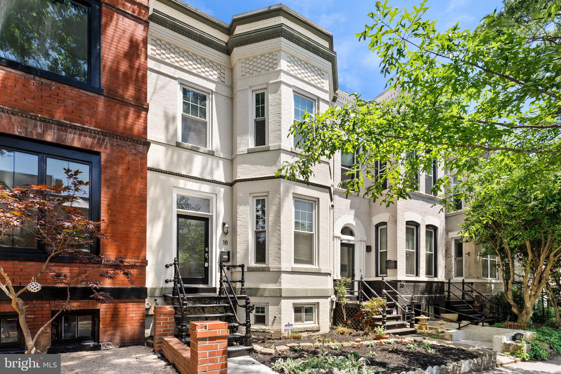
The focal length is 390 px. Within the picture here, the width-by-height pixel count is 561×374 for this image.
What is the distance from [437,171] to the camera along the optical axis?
15.9 m

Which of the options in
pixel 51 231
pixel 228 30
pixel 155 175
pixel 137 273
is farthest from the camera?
pixel 228 30

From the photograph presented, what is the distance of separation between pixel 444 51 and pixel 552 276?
1171cm

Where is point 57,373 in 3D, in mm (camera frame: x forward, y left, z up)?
(5680, 3277, -2740)

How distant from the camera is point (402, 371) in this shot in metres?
7.16

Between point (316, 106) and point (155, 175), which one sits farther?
point (316, 106)

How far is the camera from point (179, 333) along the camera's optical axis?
23.8ft

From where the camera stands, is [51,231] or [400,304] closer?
[51,231]

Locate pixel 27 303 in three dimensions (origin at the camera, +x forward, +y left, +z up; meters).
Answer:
(6.58, 4.30, -1.99)

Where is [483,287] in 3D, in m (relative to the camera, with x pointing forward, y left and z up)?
(16.55, -8.69, -4.28)

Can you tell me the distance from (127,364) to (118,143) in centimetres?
421

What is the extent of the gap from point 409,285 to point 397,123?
8.65 m

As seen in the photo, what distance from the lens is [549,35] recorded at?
24.4ft

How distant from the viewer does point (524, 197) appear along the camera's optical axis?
11.8m

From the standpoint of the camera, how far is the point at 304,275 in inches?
419

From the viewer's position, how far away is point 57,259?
696cm

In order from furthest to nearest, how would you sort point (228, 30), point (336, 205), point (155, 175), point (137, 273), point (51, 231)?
point (336, 205), point (228, 30), point (155, 175), point (137, 273), point (51, 231)

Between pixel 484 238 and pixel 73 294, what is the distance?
42.8 feet

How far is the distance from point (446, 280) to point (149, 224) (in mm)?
13169

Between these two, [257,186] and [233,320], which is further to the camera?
[257,186]

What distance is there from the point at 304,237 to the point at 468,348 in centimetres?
492

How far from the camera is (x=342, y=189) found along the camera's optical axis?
13.7 m

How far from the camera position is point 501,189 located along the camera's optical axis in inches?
400
